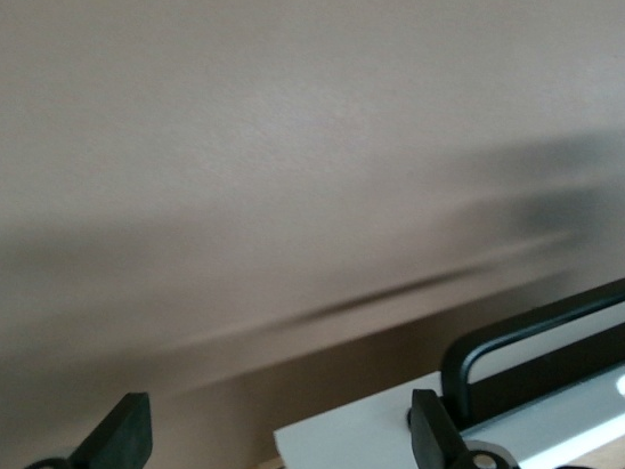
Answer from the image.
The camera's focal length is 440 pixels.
[INFO] the spot at (363, 85) distance from viewpoint: 0.324 m.
[INFO] measured distance the spot at (243, 48) to the spot at (363, 85): 0.090 m.
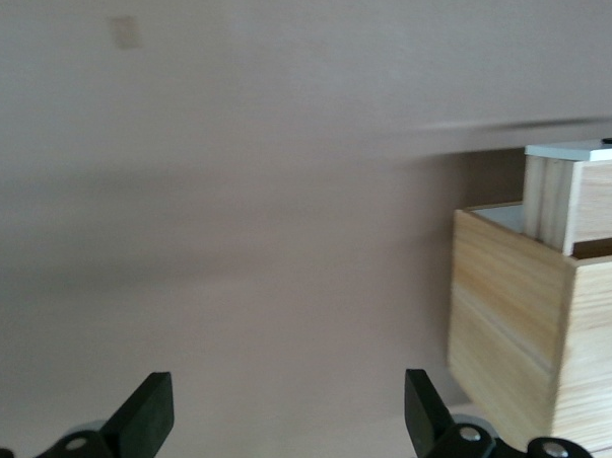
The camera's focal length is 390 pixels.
[INFO] the spot at (340, 179) distance from viewpoint: 0.480 m.
[INFO] measured distance the spot at (409, 303) to the spot at (430, 415): 0.455 m.
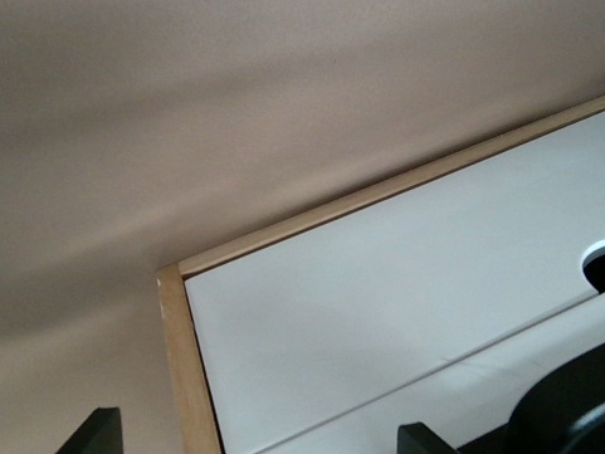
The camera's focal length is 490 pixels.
[INFO] the spot at (455, 312) distance from viewpoint: 0.181 m.
[INFO] measured distance the spot at (350, 328) to the spot at (526, 230): 0.086 m.
